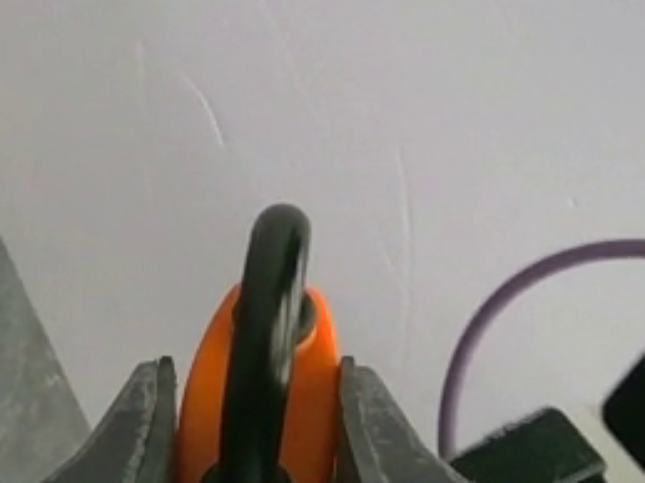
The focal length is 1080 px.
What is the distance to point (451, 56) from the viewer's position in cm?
74.8

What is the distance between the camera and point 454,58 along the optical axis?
748mm

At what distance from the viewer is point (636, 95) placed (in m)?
0.731

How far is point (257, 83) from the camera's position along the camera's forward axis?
2.522 ft

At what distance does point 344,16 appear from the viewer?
0.757 metres

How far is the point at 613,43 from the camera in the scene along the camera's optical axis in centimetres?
73.1

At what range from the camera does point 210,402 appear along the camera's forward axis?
12.8 centimetres

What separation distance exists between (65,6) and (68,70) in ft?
0.155

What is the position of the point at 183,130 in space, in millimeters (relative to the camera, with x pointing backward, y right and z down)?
(-778, -102, -80)

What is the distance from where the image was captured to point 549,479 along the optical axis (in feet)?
0.837

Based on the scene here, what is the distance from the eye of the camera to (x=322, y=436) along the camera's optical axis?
0.132 metres

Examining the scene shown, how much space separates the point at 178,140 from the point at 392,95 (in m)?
0.157

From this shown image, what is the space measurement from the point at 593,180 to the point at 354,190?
0.534ft

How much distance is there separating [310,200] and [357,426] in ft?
2.144

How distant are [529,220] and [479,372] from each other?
11.1 cm

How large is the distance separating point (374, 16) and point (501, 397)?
28.0 cm

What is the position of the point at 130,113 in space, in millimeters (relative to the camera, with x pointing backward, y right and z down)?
(-783, -140, -93)

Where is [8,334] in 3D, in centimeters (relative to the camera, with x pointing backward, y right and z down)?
(-70.0, -20.7, 6.1)
